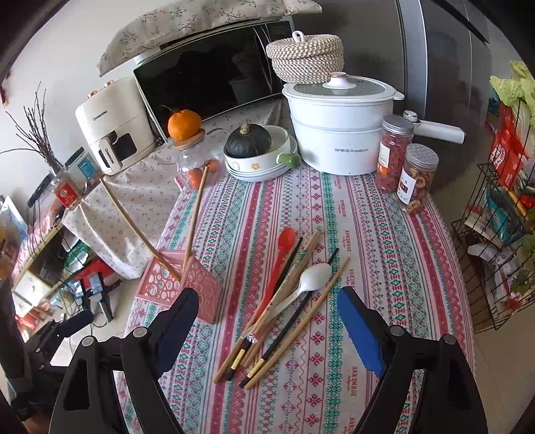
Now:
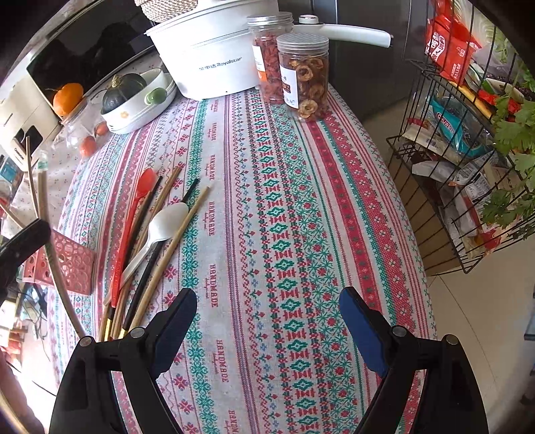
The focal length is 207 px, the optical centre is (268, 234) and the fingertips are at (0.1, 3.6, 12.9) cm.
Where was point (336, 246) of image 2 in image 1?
[429, 309]
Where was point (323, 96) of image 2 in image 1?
[423, 197]
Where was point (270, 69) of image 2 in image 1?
[391, 167]
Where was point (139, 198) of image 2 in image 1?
[283, 252]
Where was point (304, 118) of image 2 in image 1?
[408, 210]
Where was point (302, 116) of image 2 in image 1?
[407, 209]
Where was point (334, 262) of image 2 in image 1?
[427, 317]
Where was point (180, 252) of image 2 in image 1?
[328, 303]
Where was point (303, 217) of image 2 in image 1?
[411, 288]
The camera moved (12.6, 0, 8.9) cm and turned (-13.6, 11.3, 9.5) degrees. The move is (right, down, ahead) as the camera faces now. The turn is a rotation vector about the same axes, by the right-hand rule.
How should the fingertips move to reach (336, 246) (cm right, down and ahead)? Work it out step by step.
Match in image 1: (429, 309)
Lens distortion: too large to triangulate
Depth: about 17.6 cm
Right of the camera: about 6.0 cm
Down from the camera: about 1.1 cm
Offset = (right, down, depth) - fingertips = (6.0, 1.1, 17.6) - (0.1, 3.6, 12.9) = (5.9, -2.5, 4.7) cm
Is that point where the fingertips would close? no
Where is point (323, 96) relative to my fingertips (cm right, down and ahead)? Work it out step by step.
Match in image 1: (423, 197)
Lens distortion: too large to triangulate
Depth: about 20.8 cm
Right of the camera: about 6.7 cm
Down from the camera: about -17.2 cm
Offset = (right, down, depth) - fingertips = (6.7, -17.2, 20.8) - (0.1, 3.6, 12.9) = (6.6, -20.8, 7.9) cm
Is that point where the fingertips would close? no
